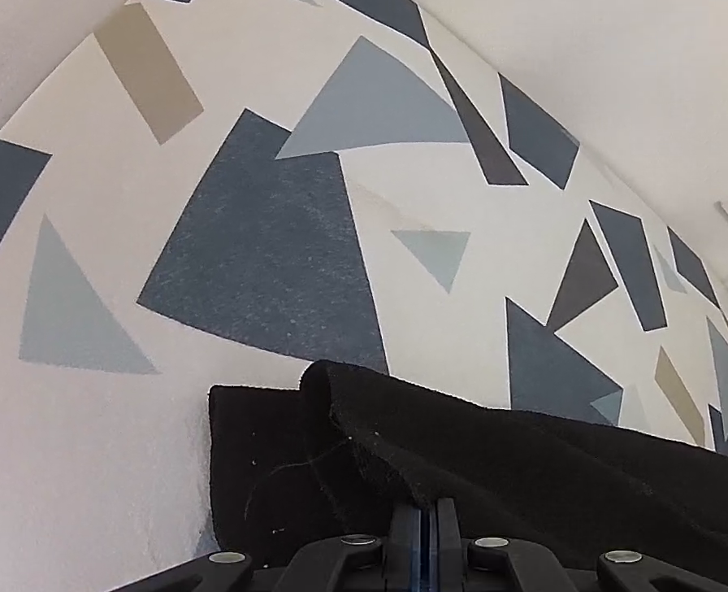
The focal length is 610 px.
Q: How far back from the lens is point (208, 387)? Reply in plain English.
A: Approximately 21.6 cm.
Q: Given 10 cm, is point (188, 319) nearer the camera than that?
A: No.
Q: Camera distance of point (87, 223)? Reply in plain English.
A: Point (87, 223) sits about 20.9 cm away.
